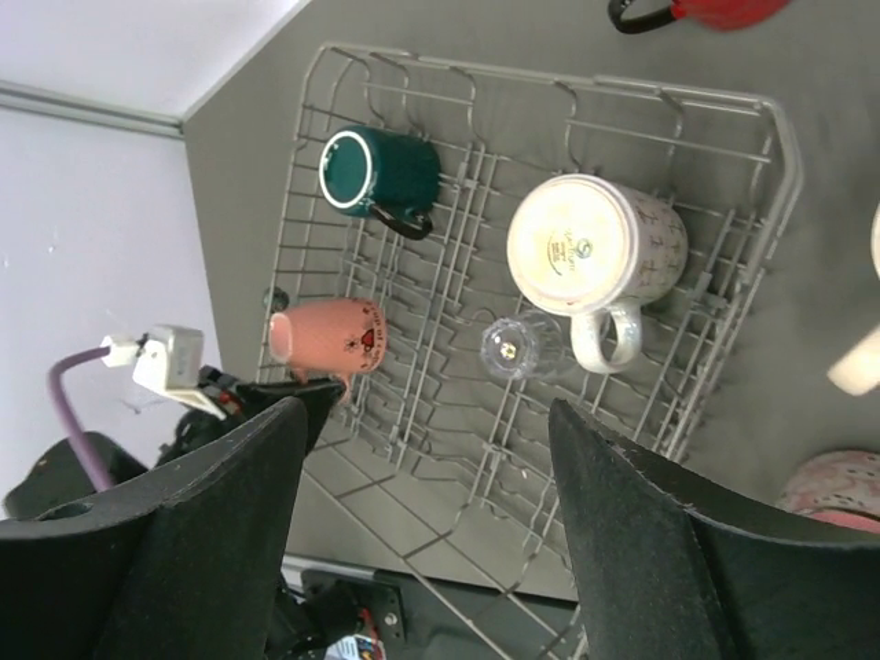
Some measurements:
Suppose the red mug @ (x=717, y=19) gets nudged to the left in the picture; would it end up more centred?
(A) yes
(B) no
A
If the gripper closed right now aiming at the red mug @ (x=717, y=19), on which side of the gripper, from the camera's view, would the red mug @ (x=717, y=19) be left behind, right or left?
(A) right
(B) left
A
If the image gets a direction arrow showing which way the gripper must move to reach the salmon mug @ (x=337, y=336), does it point left or right?
(A) right
(B) left
B
Turn the picture a quarter turn clockwise: would the cream mug @ (x=597, y=248) be above or below the teal mug @ (x=377, y=172)?
(A) below
(B) above
A
Were the two exactly the same model, which would appear tinier in this gripper's view, the teal mug @ (x=377, y=172) or the cream mug @ (x=597, y=248)?
(A) the cream mug
(B) the teal mug
B
If a scanner swept across the photo starting from its right edge, which would it reach first, the teal mug @ (x=377, y=172) or the cream mug @ (x=597, y=248)?
(A) the teal mug
(B) the cream mug
B
